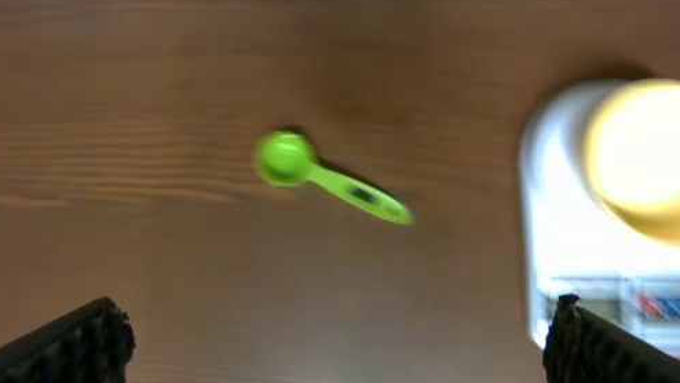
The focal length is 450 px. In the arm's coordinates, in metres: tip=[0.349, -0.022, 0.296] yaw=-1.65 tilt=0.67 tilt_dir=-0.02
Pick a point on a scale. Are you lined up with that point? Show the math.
Scale: at (628, 288)
Spot straight below the gripper: (354, 283)
Offset right in the picture ≈ 0.222 m
Offset up in the picture ≈ 0.000 m
Picture right, in the arm's axes = (cos(yaw), sin(yaw)) = (cos(-1.65), sin(-1.65)) = (-0.079, -0.997)
Picture up, in the arm's axes = (-sin(yaw), cos(yaw)) = (0.997, -0.079)
Move = offset right * picture right + offset up * picture up = 0.222 * (-0.079, -0.997) + 0.000 * (0.997, -0.079) = (-0.018, -0.221) m
Target = tip + move = (0.349, -0.022) + (-0.018, -0.221) = (0.331, -0.243) m
Length of the move = sqrt((-0.018)^2 + (-0.221)^2) = 0.222 m
Lined up (within 0.02 m)? 0.222 >= 0.02, so no
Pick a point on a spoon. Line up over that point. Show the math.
Spoon: at (313, 172)
Spot straight below the gripper: (354, 283)
Offset right in the picture ≈ -0.039 m
Offset up in the picture ≈ 0.096 m
Picture right, in the arm's axes = (cos(yaw), sin(yaw)) = (cos(-1.65), sin(-1.65)) = (-0.079, -0.997)
Picture up, in the arm's axes = (-sin(yaw), cos(yaw)) = (0.997, -0.079)
Move = offset right * picture right + offset up * picture up = -0.039 * (-0.079, -0.997) + 0.096 * (0.997, -0.079) = (0.099, 0.031) m
Target = tip + move = (0.349, -0.022) + (0.099, 0.031) = (0.448, 0.009) m
Length of the move = sqrt(0.099^2 + 0.031^2) = 0.104 m
Lined up to begin with (within 0.02 m)? 0.104 >= 0.02, so no
